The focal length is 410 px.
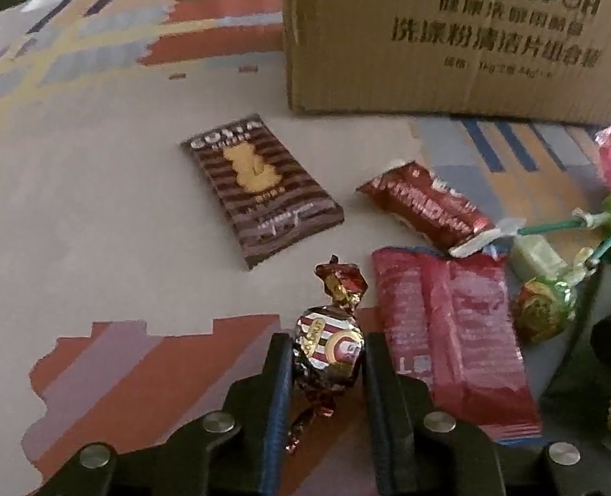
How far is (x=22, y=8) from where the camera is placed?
0.480 m

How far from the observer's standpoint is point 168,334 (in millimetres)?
146

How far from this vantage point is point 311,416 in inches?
4.80

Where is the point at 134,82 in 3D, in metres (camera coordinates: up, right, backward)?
(0.118, -0.124, -0.262)

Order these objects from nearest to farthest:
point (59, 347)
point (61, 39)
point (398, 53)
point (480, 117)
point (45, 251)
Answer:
point (59, 347), point (45, 251), point (398, 53), point (480, 117), point (61, 39)

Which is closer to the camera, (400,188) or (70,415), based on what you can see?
(70,415)

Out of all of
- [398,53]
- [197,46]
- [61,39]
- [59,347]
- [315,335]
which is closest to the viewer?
[315,335]

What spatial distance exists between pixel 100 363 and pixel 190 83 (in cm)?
19.4

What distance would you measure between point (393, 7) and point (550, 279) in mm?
141

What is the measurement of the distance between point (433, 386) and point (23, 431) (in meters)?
0.150

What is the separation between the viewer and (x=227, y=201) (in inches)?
6.94

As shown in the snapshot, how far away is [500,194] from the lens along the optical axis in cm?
19.0

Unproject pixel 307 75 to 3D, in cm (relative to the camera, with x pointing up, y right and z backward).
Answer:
(8.9, 0.1, -20.1)

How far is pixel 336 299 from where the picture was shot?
0.442ft

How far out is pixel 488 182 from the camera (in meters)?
0.195

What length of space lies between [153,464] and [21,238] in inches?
6.48

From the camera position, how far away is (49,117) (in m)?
0.243

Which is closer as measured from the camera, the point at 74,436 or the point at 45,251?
the point at 74,436

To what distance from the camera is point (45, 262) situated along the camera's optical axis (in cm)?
16.7

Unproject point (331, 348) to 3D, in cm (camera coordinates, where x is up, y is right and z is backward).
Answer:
(-2.8, 0.7, -11.3)

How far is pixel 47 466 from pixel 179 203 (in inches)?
5.09

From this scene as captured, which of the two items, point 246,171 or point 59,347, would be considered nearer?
point 59,347

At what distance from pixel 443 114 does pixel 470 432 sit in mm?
205
